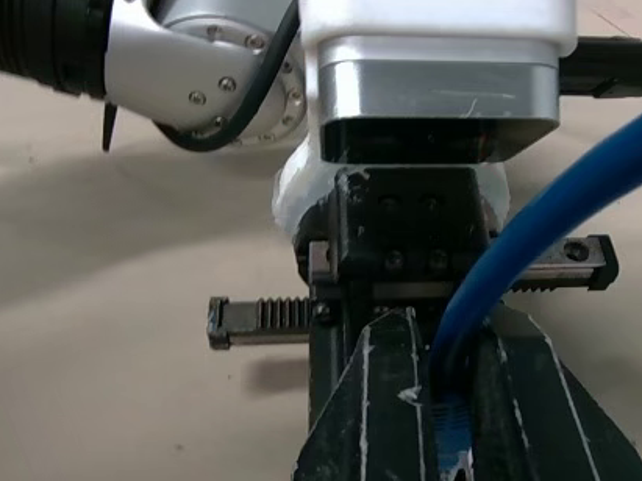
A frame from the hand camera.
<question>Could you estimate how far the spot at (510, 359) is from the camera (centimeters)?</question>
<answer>7.2 centimeters</answer>
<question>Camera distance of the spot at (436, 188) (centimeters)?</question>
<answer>12.3 centimeters</answer>
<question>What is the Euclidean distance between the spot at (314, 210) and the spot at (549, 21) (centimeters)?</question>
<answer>7.3 centimeters</answer>
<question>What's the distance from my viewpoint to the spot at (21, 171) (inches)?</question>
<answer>10.3 inches</answer>
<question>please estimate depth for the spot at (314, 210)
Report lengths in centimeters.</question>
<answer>15.5 centimeters</answer>
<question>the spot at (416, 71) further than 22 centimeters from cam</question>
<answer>no</answer>
